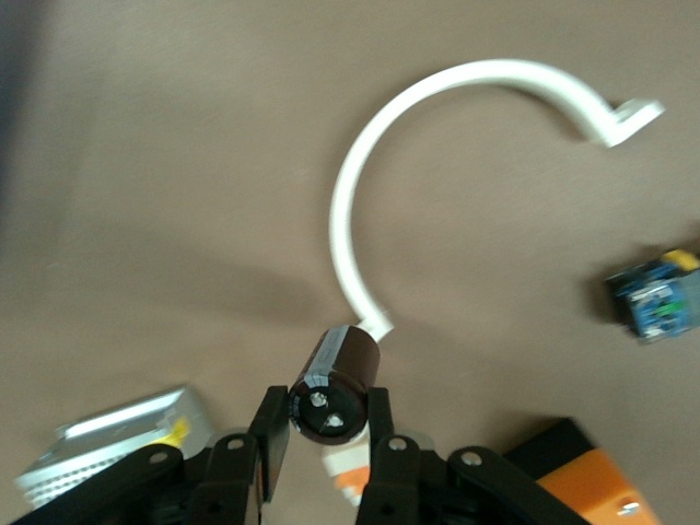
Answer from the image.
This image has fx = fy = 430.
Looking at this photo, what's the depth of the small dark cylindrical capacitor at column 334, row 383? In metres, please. 0.144
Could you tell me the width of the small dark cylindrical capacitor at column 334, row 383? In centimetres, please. 2.4
